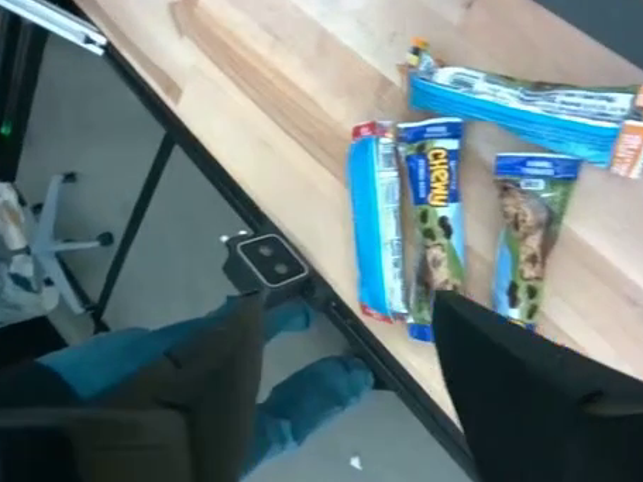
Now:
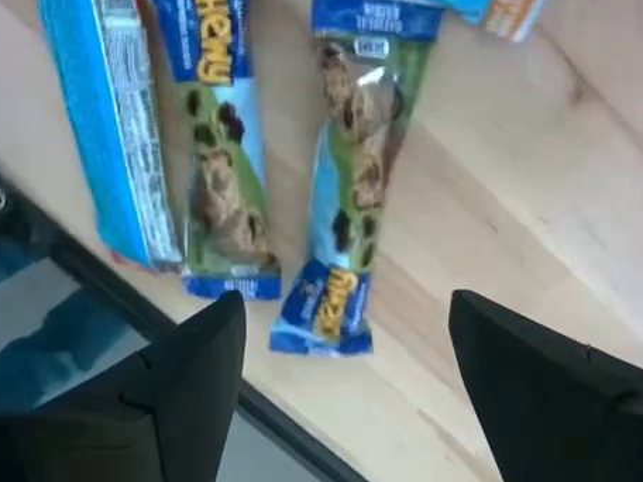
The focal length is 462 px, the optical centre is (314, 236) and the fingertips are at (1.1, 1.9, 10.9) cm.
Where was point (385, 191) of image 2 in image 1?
[544, 271]
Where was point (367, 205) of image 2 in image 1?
[530, 277]
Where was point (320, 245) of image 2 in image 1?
[499, 304]
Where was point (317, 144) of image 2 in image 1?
[499, 241]
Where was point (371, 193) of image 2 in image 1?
[533, 271]
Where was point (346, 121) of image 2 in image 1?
[515, 227]
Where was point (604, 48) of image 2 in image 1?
out of view
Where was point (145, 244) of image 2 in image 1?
[386, 300]
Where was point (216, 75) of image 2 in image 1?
[438, 201]
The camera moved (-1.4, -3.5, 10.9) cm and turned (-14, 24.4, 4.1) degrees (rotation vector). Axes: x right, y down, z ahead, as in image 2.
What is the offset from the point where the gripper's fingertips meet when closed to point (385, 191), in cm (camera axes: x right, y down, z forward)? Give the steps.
Same point in image 1: (544, 271)
Lens distortion: small
Without the rotation = (544, 271) rotated by (14, -24.4, -4.1) degrees = (329, 150)
Parallax in x = 329 - 385 = -56 px
Pixels from centre = 329 - 314 = 15 px
Depth = (focal length * move right - pixels from centre * move ahead) / parallax = (462 * (-1.4) - 15 * 10.9) / (-56) = (-646.8 - 163.5) / (-56) = -810.3 / (-56) = 14.5 cm
Right of the camera = (x - centre x) * depth / focal length = (385 - 314) * 14.5 / 462 = 2.2 cm
Down from the camera = (y - centre y) * depth / focal length = (191 - 236) * 14.5 / 462 = -1.4 cm
From the fingertips = (right, down, depth) - fingertips = (2.2, -1.4, 14.5) - (1.1, 1.9, 10.9) = (1.1, -3.3, 3.6) cm
Between the fingers? no
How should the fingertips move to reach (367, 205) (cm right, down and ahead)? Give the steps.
Same point in image 1: (530, 277)
Lens distortion: small
Without the rotation = (530, 277) rotated by (14, -24.4, -4.1) degrees = (318, 156)
Parallax in x = 318 - 367 = -49 px
Pixels from centre = 318 - 314 = 4 px
Depth = (focal length * move right - pixels from centre * move ahead) / parallax = (462 * (-1.4) - 4 * 10.9) / (-49) = (-646.8 - 43.6) / (-49) = -690.4 / (-49) = 14.1 cm
Right of the camera = (x - centre x) * depth / focal length = (367 - 314) * 14.1 / 462 = 1.6 cm
Down from the camera = (y - centre y) * depth / focal length = (205 - 236) * 14.1 / 462 = -0.9 cm
From the fingertips = (right, down, depth) - fingertips = (1.6, -0.9, 14.1) - (1.1, 1.9, 10.9) = (0.5, -2.8, 3.2) cm
Between the fingers? no
